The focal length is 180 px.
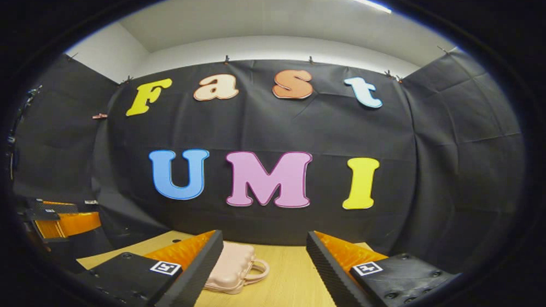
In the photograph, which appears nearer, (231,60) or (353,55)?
(231,60)

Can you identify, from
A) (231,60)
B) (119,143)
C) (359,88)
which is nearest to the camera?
(119,143)

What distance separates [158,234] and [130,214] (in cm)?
23.1

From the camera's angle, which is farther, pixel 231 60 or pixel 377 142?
pixel 231 60

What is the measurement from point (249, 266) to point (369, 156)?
73.4 cm

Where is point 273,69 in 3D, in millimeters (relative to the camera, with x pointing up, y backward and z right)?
(516, -833, 11)

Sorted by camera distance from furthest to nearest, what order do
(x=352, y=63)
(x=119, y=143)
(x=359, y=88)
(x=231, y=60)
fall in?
(x=352, y=63) → (x=231, y=60) → (x=359, y=88) → (x=119, y=143)

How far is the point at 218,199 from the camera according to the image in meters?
0.748

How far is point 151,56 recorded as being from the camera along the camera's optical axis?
0.911m

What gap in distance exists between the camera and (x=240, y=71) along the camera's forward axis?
0.840 meters

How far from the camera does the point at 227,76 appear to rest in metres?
0.844

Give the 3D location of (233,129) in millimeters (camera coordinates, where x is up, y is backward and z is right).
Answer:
(128, -783, -180)

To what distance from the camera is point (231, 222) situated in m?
0.740

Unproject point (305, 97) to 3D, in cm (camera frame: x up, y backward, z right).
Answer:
(31.4, -79.9, 16.1)

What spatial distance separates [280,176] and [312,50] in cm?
118.6

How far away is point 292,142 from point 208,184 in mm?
450

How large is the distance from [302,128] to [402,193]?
2.183ft

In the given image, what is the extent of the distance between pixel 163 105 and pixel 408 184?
54.85 inches

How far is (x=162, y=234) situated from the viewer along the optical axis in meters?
0.775

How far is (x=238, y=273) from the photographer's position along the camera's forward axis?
1.228 ft

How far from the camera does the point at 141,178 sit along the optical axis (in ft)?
2.297

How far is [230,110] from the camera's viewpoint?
31.39 inches
